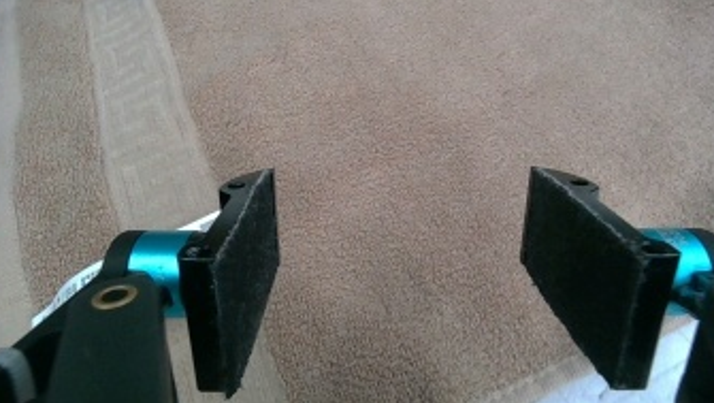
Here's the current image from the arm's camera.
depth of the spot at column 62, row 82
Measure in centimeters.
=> That's 25.7 centimeters.
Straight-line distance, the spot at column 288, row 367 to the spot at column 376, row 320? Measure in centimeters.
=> Roughly 3.5 centimeters in a straight line.
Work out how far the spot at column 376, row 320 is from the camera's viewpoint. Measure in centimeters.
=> Maybe 16.9 centimeters.
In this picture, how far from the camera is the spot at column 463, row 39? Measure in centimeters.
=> Roughly 24.3 centimeters from the viewpoint.
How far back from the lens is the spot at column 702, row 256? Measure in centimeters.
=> The depth is 7.4 centimeters.
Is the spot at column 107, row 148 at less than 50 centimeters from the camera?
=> yes
